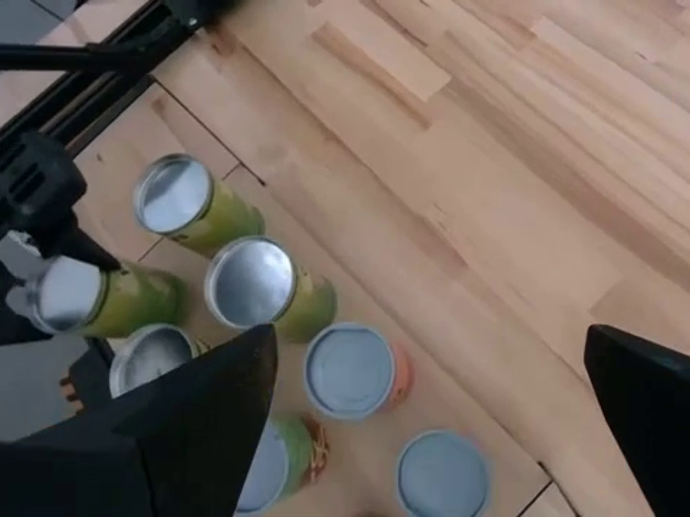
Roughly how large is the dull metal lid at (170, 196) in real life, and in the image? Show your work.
Real size ~ 6.6 cm
Edges: (147, 229), (195, 161)
Size in the image = sqrt((195 - 147)**2 + (229 - 161)**2) = 83 px
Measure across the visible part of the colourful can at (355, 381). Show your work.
Real size ~ 6.1 cm
Edges: (343, 418), (372, 329)
Size in the image = sqrt((372 - 343)**2 + (418 - 329)**2) = 94 px
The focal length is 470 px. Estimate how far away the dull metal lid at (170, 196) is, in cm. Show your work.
Depth = focal length * real size / size in the image = 470 * 6.6 / 83 = 37.4 cm
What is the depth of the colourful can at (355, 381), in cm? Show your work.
Depth = focal length * real size / size in the image = 470 * 6.1 / 94 = 30.5 cm
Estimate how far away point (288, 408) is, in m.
0.41
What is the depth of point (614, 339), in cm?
9.5
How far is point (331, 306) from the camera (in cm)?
40.0
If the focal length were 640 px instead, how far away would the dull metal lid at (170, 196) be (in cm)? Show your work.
Depth = focal length * real size / size in the image = 640 * 6.6 / 83 = 50.9 cm
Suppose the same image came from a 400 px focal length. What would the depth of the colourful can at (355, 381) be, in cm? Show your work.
Depth = focal length * real size / size in the image = 400 * 6.1 / 94 = 26.0 cm
